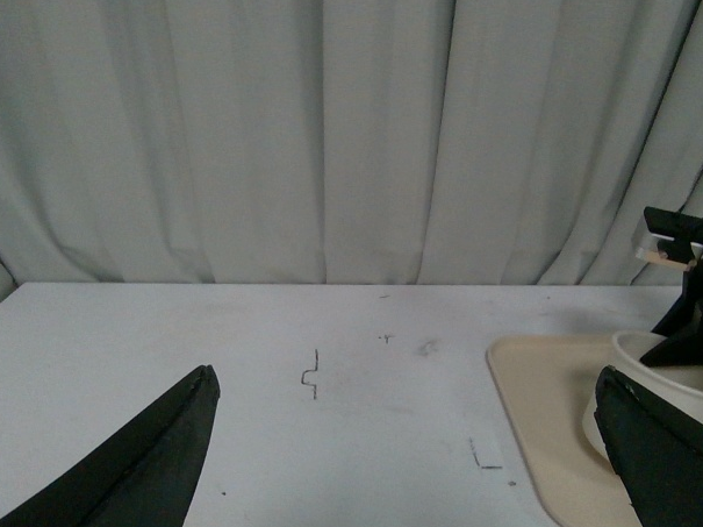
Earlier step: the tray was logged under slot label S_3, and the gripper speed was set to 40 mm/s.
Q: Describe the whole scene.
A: A white tabletop with a few dark marks stands in front of pale grey curtains. On the right, a white bowl-like container sits on a beige tray with rounded corners, with a black object reaching into or over it. Two dark gripper fingers come in from the lower left and lower right.
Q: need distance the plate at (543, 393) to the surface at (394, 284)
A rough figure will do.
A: 23 centimetres
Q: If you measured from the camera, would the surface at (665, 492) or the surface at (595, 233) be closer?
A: the surface at (665, 492)
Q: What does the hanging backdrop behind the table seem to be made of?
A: Pale grey fabric
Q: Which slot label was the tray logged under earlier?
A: The tray was logged under slot label S_3.
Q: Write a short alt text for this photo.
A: Dark gripper fingers reach over a white table with a beige tray and a white bowl-like container on its right side.
